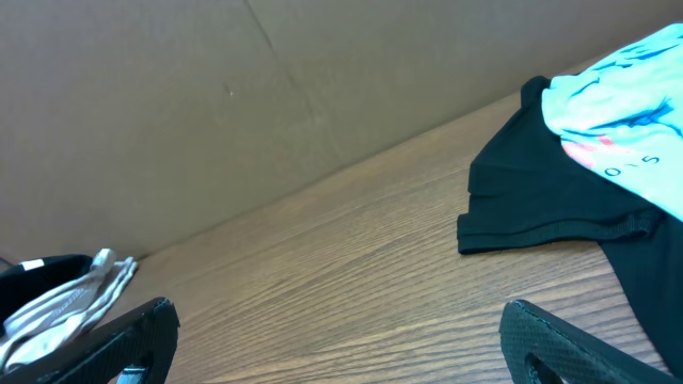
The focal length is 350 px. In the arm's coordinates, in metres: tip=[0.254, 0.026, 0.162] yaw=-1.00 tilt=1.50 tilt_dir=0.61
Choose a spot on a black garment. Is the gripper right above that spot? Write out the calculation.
Black garment: pixel (544, 202)
Going straight down, the gripper lands: below the image
Gap right in the image ≈ 0.126 m
Gap up in the image ≈ 0.211 m
Image right, in the arm's axes = (cos(yaw), sin(yaw)) = (cos(-1.00), sin(-1.00)) = (0.540, -0.841)
Image up, in the arm's axes = (-sin(yaw), cos(yaw)) = (0.841, 0.540)
Move = gap right · image right + gap up · image up = 0.126 · (0.540, -0.841) + 0.211 · (0.841, 0.540) = (0.245, 0.008) m
Goal = tip + move = (0.254, 0.026) + (0.245, 0.008) = (0.499, 0.034) m
Length of the move = √(0.245² + 0.008²) = 0.245 m
Lined up (within 0.02 m)? 0.245 ≥ 0.02, so no
